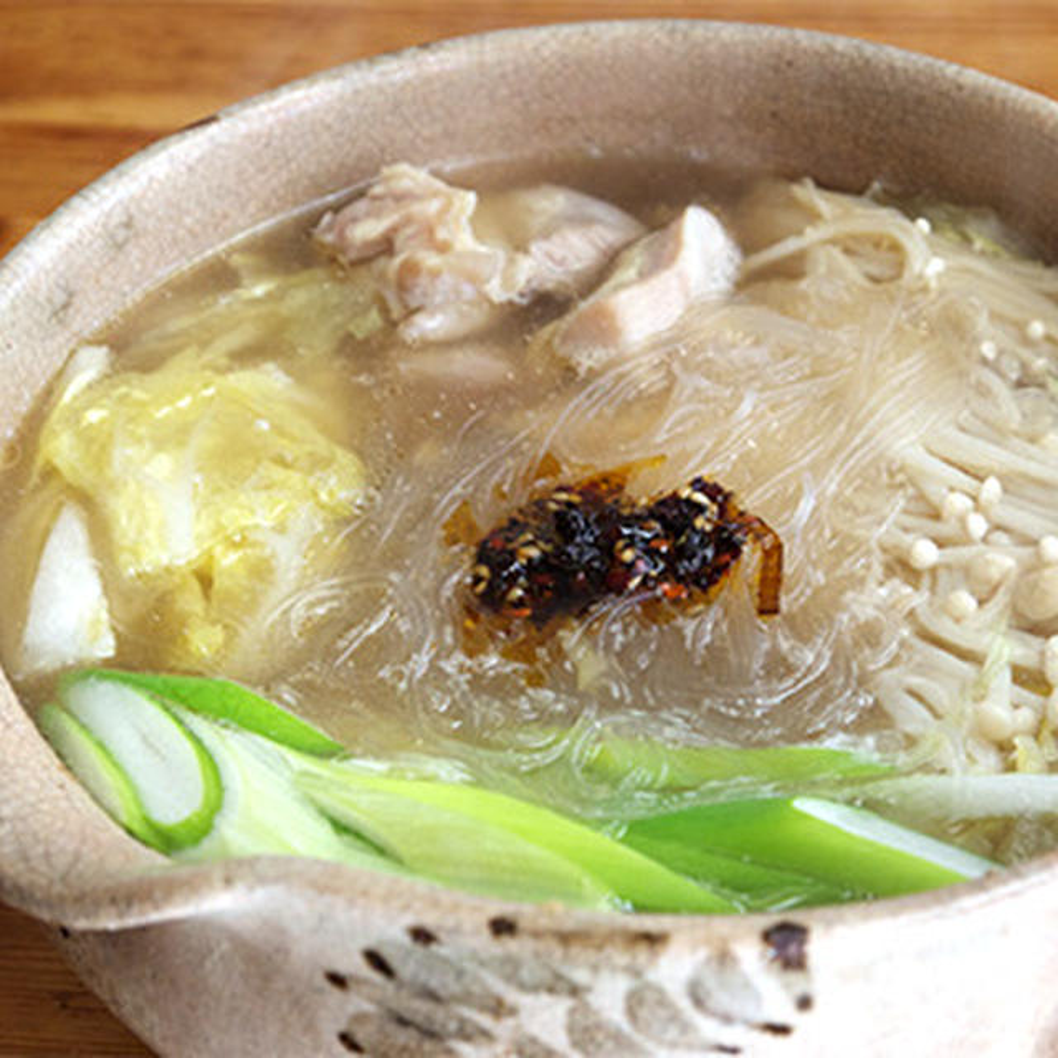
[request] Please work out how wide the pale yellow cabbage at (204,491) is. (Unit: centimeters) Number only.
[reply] 5.1
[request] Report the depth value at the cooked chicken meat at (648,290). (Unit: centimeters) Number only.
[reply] 42.8
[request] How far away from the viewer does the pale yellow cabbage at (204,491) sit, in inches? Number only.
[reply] 15.7
